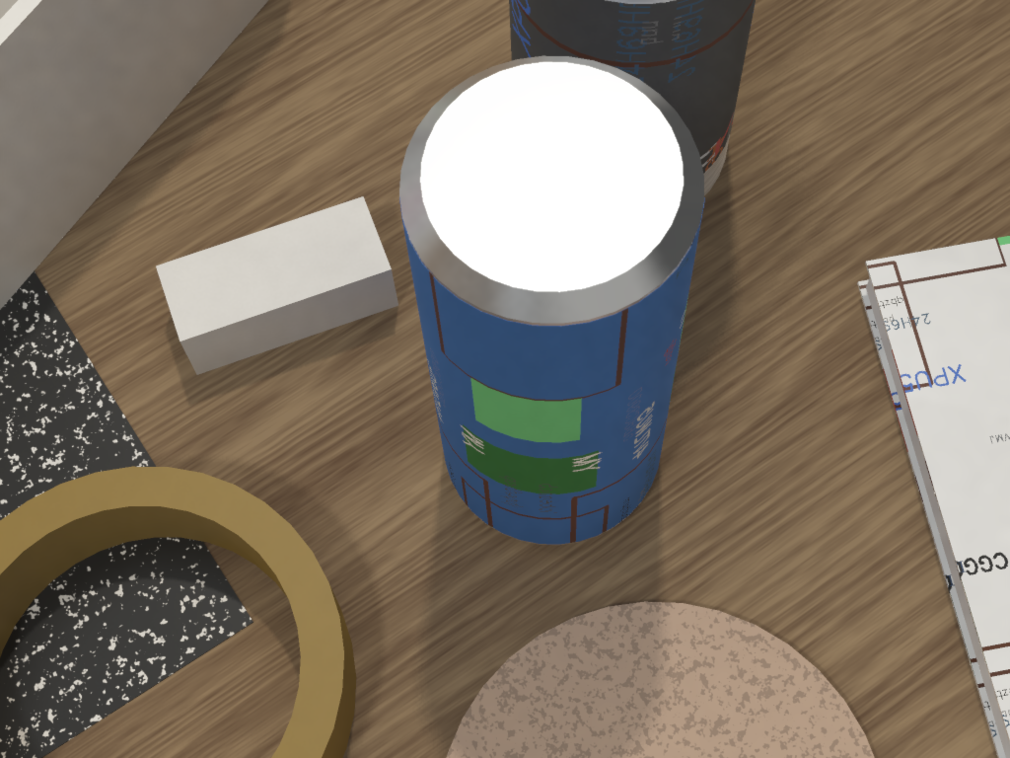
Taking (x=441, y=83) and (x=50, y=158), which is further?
(x=441, y=83)

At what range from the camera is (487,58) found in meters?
0.450

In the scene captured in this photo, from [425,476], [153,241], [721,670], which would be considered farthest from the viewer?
[153,241]

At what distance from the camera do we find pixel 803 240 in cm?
42.6

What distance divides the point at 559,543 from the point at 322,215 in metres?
0.100

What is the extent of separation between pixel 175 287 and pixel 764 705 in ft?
0.565

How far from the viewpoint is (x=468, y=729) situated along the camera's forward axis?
1.232 feet

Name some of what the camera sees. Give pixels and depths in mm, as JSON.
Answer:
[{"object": "can", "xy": [551, 287], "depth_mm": 274}]

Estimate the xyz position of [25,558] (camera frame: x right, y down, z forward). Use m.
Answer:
(-0.110, 0.041, 0.376)

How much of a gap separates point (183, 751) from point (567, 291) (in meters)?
0.168

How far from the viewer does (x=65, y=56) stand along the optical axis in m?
0.389

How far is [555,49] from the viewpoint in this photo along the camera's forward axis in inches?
14.32

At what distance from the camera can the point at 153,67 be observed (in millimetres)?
426

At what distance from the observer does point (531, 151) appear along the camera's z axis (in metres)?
0.284

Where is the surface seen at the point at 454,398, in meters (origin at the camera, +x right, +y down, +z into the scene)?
(-0.010, 0.004, 0.329)

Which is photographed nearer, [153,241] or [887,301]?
[887,301]

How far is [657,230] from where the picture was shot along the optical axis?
277 millimetres

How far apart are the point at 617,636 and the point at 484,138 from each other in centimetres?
14.4
